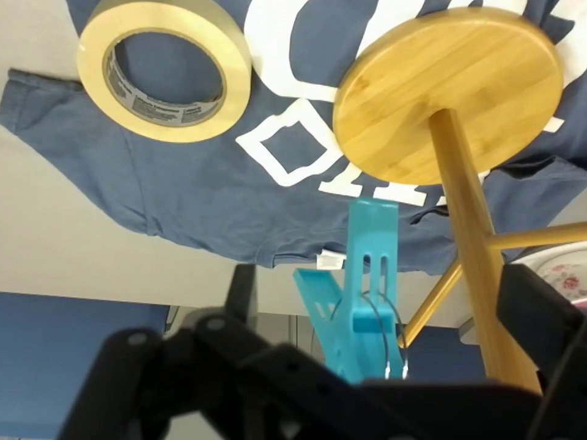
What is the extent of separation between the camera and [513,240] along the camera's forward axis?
0.243 metres

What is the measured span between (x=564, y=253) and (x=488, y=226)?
272mm

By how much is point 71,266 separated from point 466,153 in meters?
0.495

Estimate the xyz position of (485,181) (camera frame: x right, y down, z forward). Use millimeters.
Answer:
(169, -34, 399)

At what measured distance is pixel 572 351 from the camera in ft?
0.317

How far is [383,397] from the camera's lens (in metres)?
0.091

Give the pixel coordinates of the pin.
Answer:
[372, 238]

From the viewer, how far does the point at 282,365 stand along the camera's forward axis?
0.304 feet

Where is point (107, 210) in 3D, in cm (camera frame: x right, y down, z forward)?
(-19.4, -1.0, 46.5)

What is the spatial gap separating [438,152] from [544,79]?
0.083 meters

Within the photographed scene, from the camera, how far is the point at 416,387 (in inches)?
3.77

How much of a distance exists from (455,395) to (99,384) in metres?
0.074

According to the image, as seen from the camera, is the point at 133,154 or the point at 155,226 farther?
the point at 155,226

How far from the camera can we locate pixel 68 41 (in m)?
0.309

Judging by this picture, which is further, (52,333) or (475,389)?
(52,333)

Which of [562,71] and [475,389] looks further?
[562,71]

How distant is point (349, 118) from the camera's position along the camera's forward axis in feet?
1.112

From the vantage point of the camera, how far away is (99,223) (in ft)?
1.620
